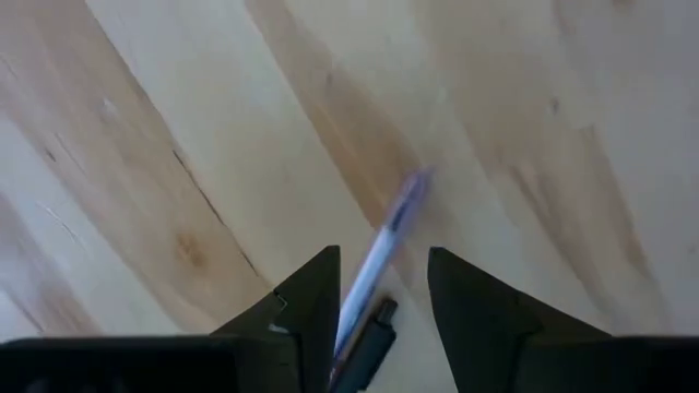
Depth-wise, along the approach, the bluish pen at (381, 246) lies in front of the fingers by 3 centimeters.
